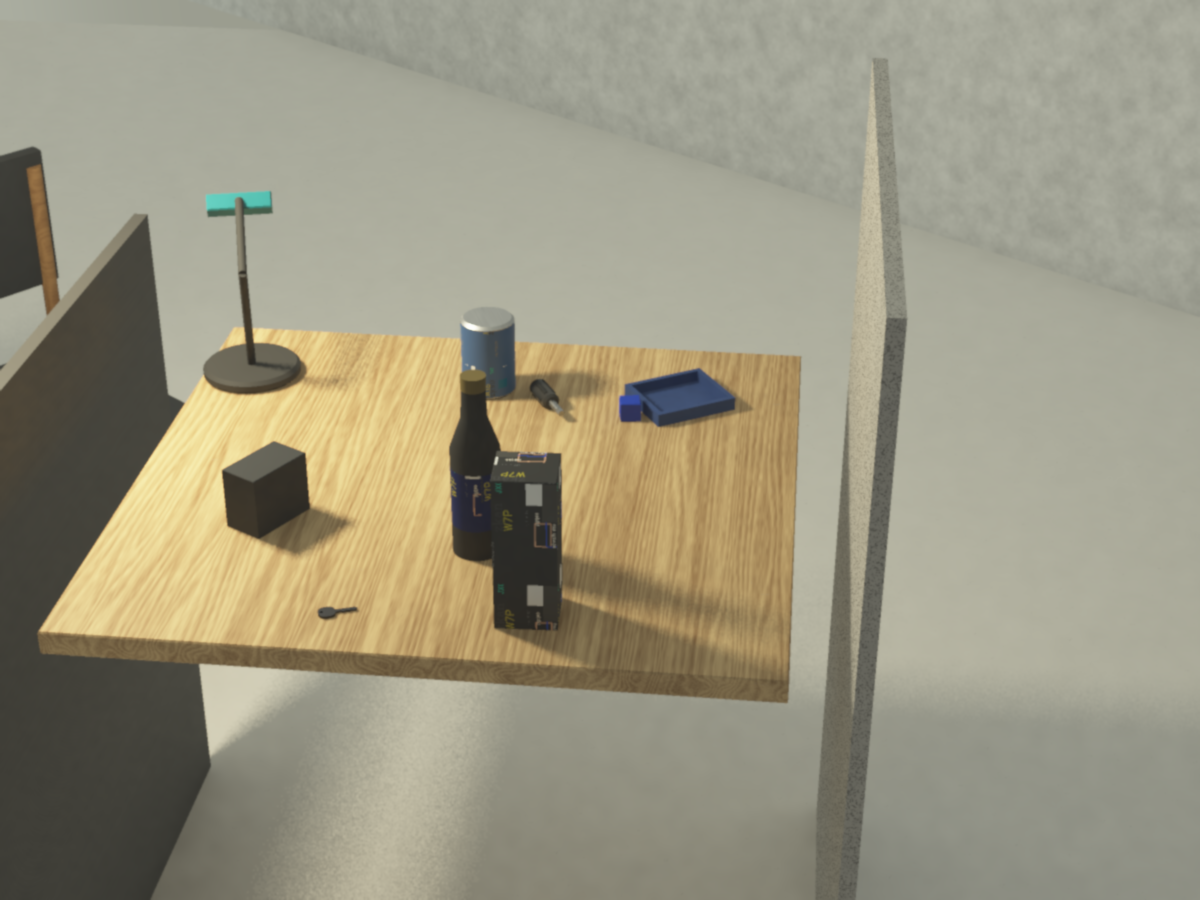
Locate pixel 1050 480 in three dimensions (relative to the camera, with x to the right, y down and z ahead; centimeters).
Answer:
(96.5, 6.5, 415.1)

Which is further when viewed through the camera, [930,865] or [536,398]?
[930,865]

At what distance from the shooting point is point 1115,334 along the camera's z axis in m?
4.795

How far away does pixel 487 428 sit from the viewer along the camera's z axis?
87.67 inches

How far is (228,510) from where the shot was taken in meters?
2.344

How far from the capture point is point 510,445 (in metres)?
2.542

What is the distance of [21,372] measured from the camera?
2.366 metres

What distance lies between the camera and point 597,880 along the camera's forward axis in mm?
3032

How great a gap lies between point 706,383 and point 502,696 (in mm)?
995

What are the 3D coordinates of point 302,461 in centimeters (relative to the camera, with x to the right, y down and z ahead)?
(-36.2, 1.4, 235.7)

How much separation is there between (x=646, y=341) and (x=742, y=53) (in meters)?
1.260

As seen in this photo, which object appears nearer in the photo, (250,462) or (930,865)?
(250,462)

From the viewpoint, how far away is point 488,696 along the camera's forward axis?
11.340ft

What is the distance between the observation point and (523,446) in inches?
100.01

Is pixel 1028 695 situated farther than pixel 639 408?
Yes

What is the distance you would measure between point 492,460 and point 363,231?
10.578 ft

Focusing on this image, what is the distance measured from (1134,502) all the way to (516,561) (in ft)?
7.532
